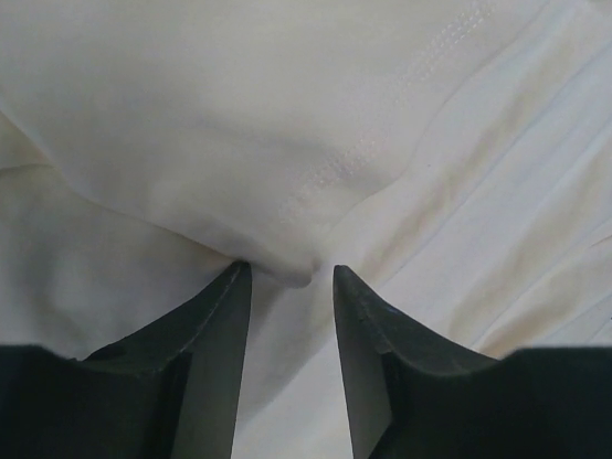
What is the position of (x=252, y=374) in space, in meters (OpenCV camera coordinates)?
(-0.021, 0.057, 0.170)

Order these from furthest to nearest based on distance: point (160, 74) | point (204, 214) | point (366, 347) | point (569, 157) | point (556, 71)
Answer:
point (569, 157)
point (556, 71)
point (204, 214)
point (160, 74)
point (366, 347)

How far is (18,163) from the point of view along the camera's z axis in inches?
3.96

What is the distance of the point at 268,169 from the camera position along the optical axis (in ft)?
0.44

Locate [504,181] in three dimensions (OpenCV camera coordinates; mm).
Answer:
(89, -22, 195)

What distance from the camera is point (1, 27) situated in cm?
8.8

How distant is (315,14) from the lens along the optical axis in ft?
0.39

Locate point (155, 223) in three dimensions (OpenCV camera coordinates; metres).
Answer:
(-0.044, -0.002, 0.124)

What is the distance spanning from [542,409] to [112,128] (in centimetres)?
10.7

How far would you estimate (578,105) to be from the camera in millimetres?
197

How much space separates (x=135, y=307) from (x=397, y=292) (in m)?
0.11

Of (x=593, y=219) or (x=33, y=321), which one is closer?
(x=33, y=321)

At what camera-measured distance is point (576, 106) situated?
19.6cm

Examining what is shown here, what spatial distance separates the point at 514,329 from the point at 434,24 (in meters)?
0.18

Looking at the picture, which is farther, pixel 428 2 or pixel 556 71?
pixel 556 71

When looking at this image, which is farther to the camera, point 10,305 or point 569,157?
point 569,157

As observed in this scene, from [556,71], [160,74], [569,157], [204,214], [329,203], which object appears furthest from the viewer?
[569,157]

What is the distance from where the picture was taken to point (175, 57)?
0.351 feet

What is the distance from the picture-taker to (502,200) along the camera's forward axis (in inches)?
7.86

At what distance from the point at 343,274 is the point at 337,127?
0.05m

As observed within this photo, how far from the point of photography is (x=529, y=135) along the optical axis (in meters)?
0.19

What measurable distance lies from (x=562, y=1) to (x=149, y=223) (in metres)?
0.17

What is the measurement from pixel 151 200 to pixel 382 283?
10.3cm
